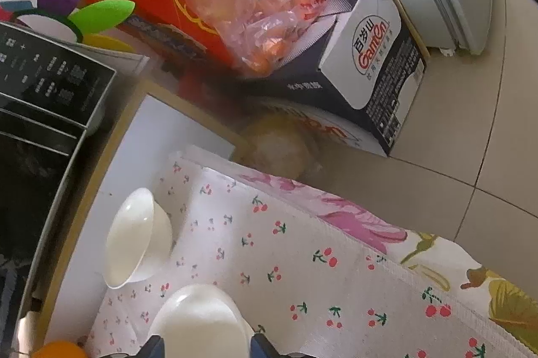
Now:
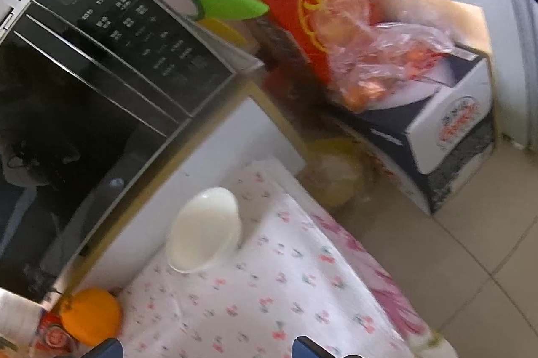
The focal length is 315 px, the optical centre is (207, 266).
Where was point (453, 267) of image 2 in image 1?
[432, 195]
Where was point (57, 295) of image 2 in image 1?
[23, 356]
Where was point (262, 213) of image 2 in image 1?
[187, 199]
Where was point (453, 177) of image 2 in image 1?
[394, 107]
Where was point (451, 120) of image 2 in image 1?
[363, 44]
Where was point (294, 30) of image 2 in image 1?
[178, 23]
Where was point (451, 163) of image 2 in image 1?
[385, 90]
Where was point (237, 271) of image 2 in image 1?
[178, 269]
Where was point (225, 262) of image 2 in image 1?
[165, 265]
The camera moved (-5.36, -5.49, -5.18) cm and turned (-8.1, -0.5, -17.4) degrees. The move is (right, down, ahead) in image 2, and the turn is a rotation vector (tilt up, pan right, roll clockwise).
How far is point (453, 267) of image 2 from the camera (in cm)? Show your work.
Match in image 1: (432, 195)
Lens distortion: too large to triangulate
Estimated depth ≈ 42.5 cm
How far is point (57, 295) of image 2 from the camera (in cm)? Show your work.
Match in image 1: (23, 356)
Lens distortion: too large to triangulate
Estimated depth ≈ 50.9 cm
